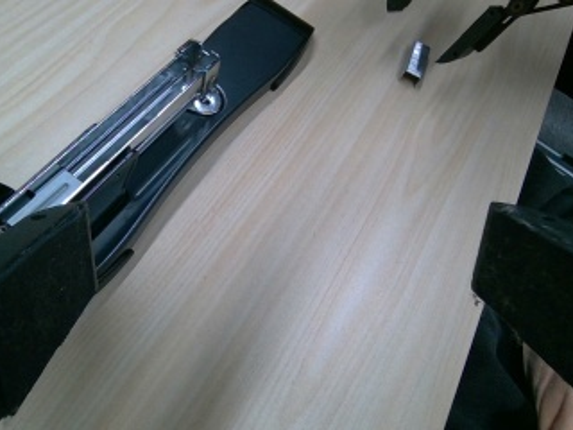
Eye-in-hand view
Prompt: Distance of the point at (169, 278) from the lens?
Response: About 17.9 centimeters

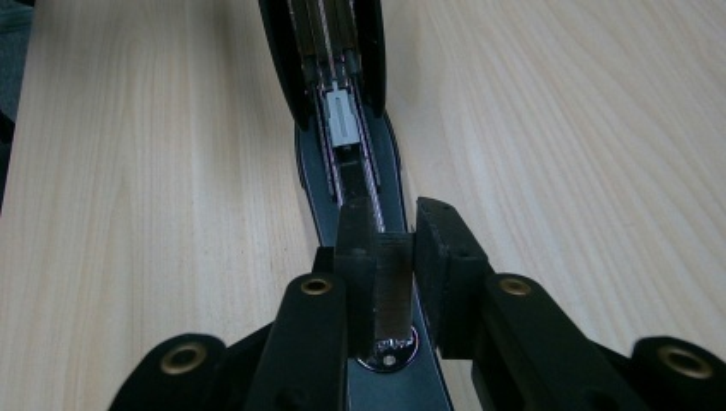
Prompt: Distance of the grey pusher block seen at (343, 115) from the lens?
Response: About 16.7 centimeters

